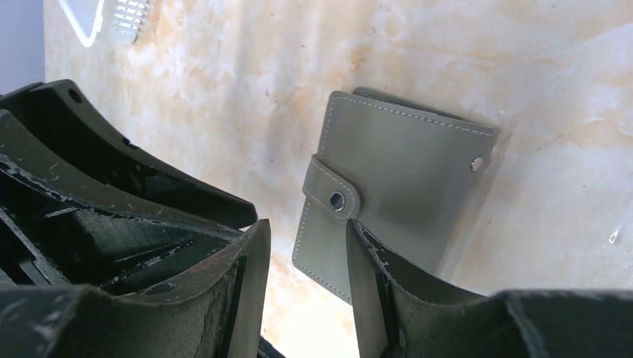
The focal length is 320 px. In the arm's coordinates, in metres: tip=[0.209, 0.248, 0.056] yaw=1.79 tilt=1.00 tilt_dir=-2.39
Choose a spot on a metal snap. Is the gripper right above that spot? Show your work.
Metal snap: at (337, 199)
Spot straight below the gripper: (335, 219)
Offset right in the picture ≈ -0.001 m
Offset up in the picture ≈ 0.010 m
Picture right, in the arm's axes = (cos(yaw), sin(yaw)) = (cos(1.79), sin(1.79)) = (-0.217, 0.976)
Picture up, in the arm's axes = (-sin(yaw), cos(yaw)) = (-0.976, -0.217)
Move = offset right · picture right + offset up · picture up = -0.001 · (-0.217, 0.976) + 0.010 · (-0.976, -0.217) = (-0.010, -0.003) m
New position = tip + move = (0.209, 0.248) + (-0.010, -0.003) = (0.199, 0.245) m
Distance to move = √((-0.010)² + (-0.003)²) = 0.010 m
Lined up (within 0.02 m)? 0.010 < 0.02, so yes
